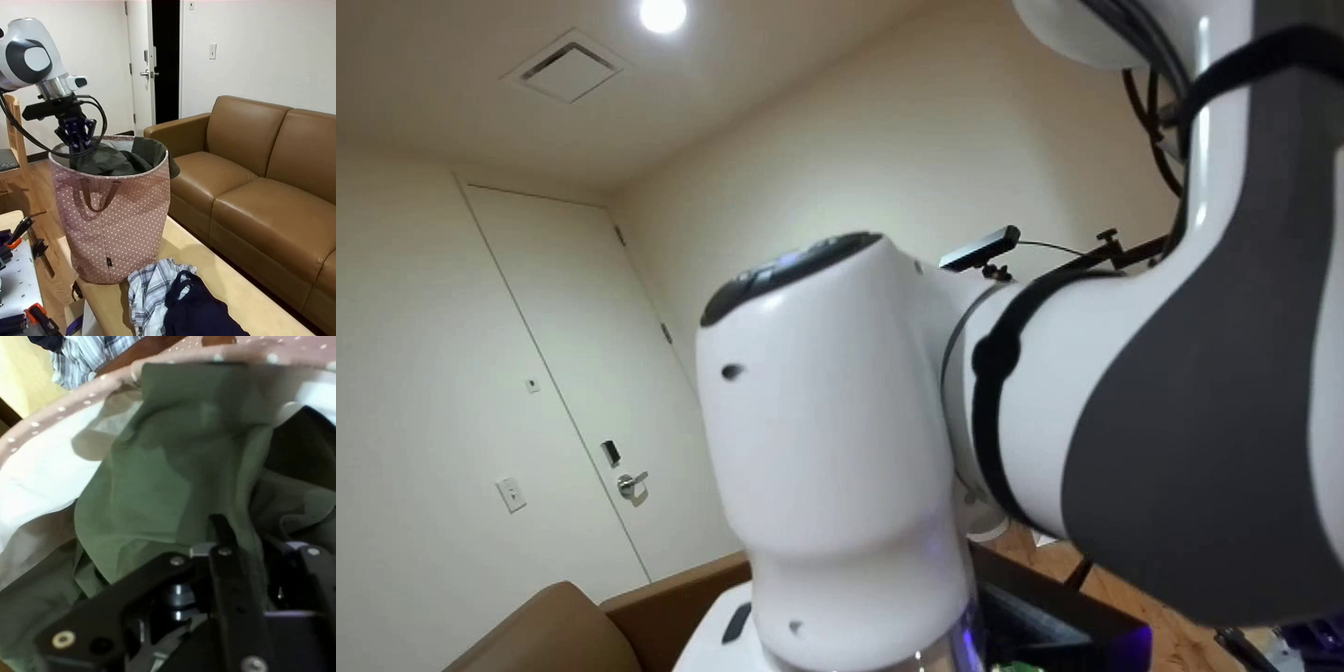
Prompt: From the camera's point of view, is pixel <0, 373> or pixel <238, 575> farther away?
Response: pixel <0, 373>

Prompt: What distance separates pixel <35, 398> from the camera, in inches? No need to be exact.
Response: 27

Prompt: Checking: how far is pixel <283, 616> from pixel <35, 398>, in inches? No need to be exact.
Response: 27

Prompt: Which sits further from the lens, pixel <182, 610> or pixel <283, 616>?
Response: pixel <182, 610>

